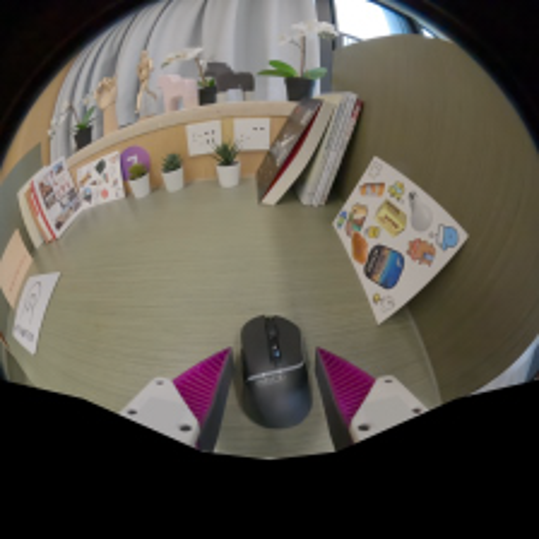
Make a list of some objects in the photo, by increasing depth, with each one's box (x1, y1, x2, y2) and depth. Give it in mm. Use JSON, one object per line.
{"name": "black computer mouse", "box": [241, 315, 313, 428], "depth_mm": 143}
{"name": "white paper card", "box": [332, 156, 469, 325], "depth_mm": 222}
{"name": "book", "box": [257, 99, 334, 205], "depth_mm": 290}
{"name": "book", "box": [296, 91, 356, 205], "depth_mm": 383}
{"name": "book", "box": [313, 99, 363, 207], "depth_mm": 390}
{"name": "purple round card", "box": [120, 147, 149, 180], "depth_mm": 412}
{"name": "small potted succulent", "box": [130, 164, 149, 197], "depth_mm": 422}
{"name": "white power outlet", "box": [188, 120, 221, 156], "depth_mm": 423}
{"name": "small potted succulent", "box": [212, 142, 241, 188], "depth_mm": 428}
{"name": "white power outlet", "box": [233, 118, 270, 152], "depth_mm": 431}
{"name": "small potted succulent", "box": [161, 154, 183, 192], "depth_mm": 432}

